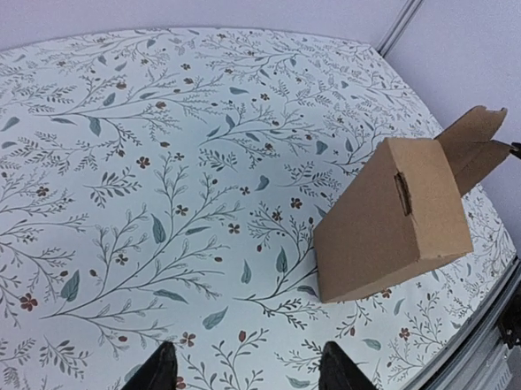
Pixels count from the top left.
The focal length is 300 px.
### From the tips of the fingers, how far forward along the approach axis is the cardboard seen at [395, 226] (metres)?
approximately 0.107 m

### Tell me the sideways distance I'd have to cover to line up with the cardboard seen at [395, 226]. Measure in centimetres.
10.2 cm to the right

